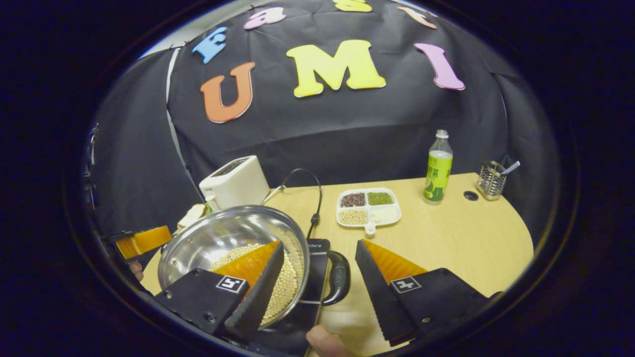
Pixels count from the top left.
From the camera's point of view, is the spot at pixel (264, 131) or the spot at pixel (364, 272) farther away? The spot at pixel (264, 131) lies farther out.
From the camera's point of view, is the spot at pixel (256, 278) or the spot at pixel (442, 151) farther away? The spot at pixel (442, 151) lies farther out.
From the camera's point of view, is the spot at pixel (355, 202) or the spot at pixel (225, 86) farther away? The spot at pixel (225, 86) lies farther out.
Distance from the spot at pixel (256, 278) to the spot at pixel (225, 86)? Close to 775 mm.
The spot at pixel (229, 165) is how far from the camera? Around 432 mm.
